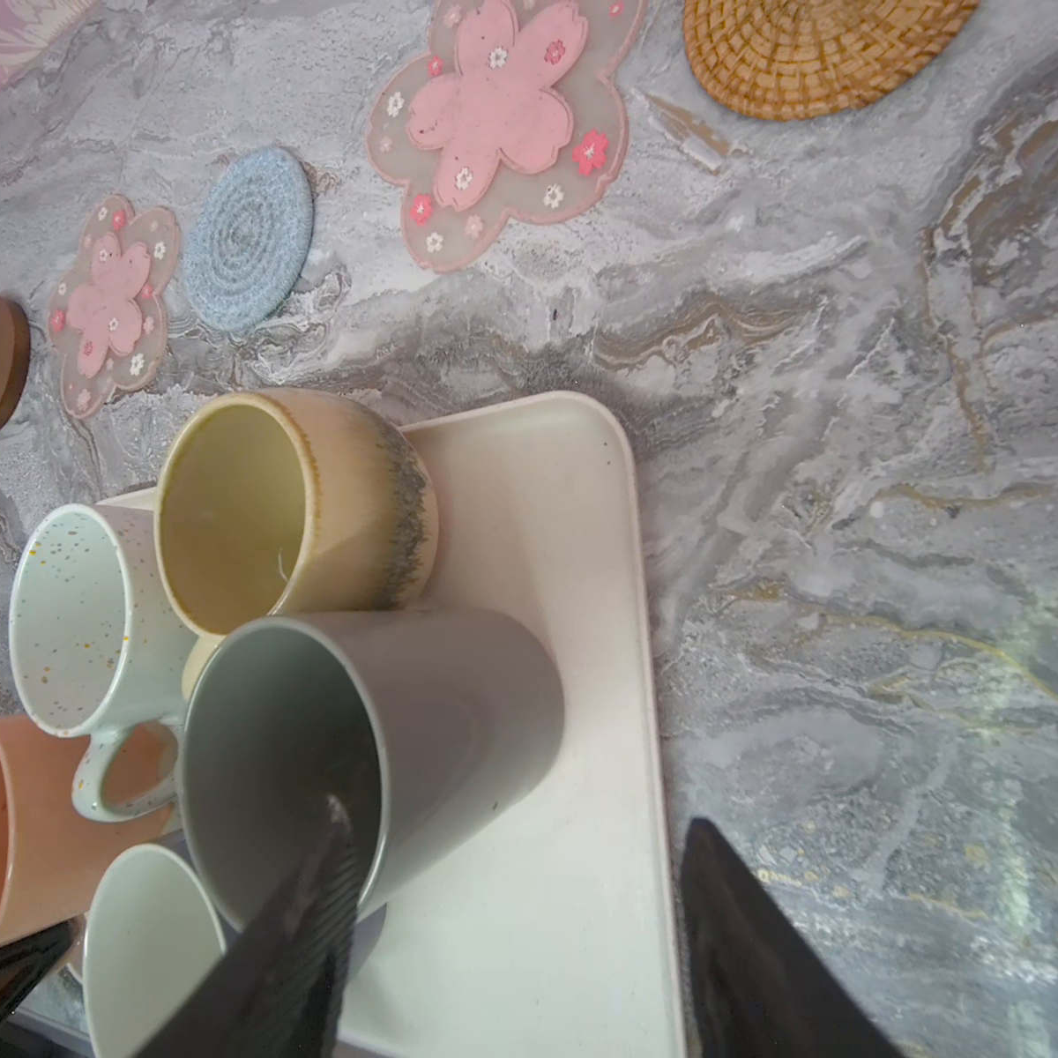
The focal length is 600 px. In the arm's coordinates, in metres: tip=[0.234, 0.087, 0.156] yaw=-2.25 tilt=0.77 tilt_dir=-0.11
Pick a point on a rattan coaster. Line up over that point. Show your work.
Rattan coaster: at (787, 60)
Going straight down, the gripper lands at: (686, 717)
Offset right in the image: about 0.052 m
Offset up in the image: about 0.231 m
Image right, in the arm's axes = (cos(yaw), sin(yaw)) = (cos(-2.25), sin(-2.25)) = (-0.628, -0.778)
Image up, in the arm's axes = (-sin(yaw), cos(yaw)) = (0.778, -0.628)
Move = offset right * image right + offset up * image up = 0.052 * (-0.628, -0.778) + 0.231 * (0.778, -0.628) = (0.147, -0.186) m
New position = tip + move = (0.234, 0.087) + (0.147, -0.186) = (0.381, -0.099) m
Distance to move = sqrt(0.147^2 + (-0.186)^2) = 0.237 m
Lined up before moving (within 0.02 m)? 0.237 >= 0.02, so no
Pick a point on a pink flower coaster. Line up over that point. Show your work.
Pink flower coaster: at (500, 119)
Going straight down, the gripper lands at: (686, 717)
Offset right in the image: about -0.073 m
Offset up in the image: about 0.258 m
Image right, in the arm's axes = (cos(yaw), sin(yaw)) = (cos(-2.25), sin(-2.25)) = (-0.628, -0.778)
Image up, in the arm's axes = (-sin(yaw), cos(yaw)) = (0.778, -0.628)
Move = offset right * image right + offset up * image up = -0.073 * (-0.628, -0.778) + 0.258 * (0.778, -0.628) = (0.247, -0.105) m
New position = tip + move = (0.234, 0.087) + (0.247, -0.105) = (0.481, -0.018) m
Distance to move = sqrt(0.247^2 + (-0.105)^2) = 0.268 m
Lined up before moving (within 0.02 m)? 0.268 >= 0.02, so no
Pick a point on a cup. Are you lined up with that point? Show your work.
Cup: at (100, 641)
Going straight down, the gripper lands at: (686, 717)
Offset right in the image: about -0.268 m
Offset up in the image: about 0.025 m
Image right, in the arm's axes = (cos(yaw), sin(yaw)) = (cos(-2.25), sin(-2.25)) = (-0.628, -0.778)
Image up, in the arm's axes = (-sin(yaw), cos(yaw)) = (0.778, -0.628)
Move = offset right * image right + offset up * image up = -0.268 * (-0.628, -0.778) + 0.025 * (0.778, -0.628) = (0.188, 0.193) m
New position = tip + move = (0.234, 0.087) + (0.188, 0.193) = (0.422, 0.280) m
Distance to move = sqrt(0.188^2 + 0.193^2) = 0.269 m
Lined up (within 0.02 m)? 0.269 >= 0.02, so no
